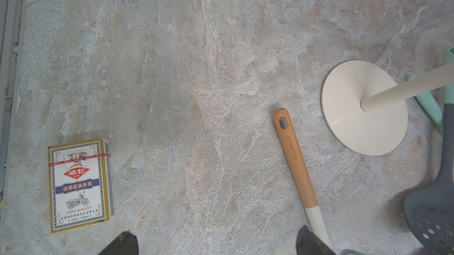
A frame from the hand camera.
In this picture, the pole is left of the gripper or right? Tell me briefly. Answer: To grasp the pole, the jaws have to slide right.
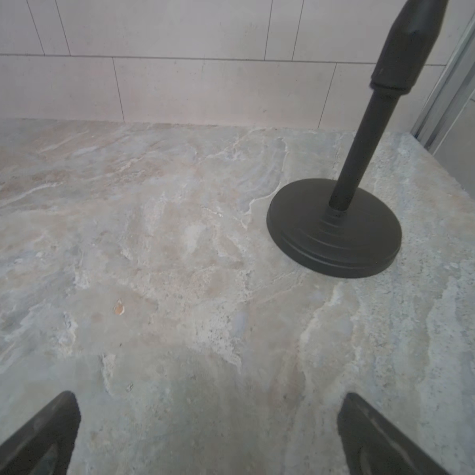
In this picture, the black stand at pixel (332, 226) is left of the gripper or right? Tell me briefly. Answer: To grasp the black stand at pixel (332, 226), the jaws have to slide right.
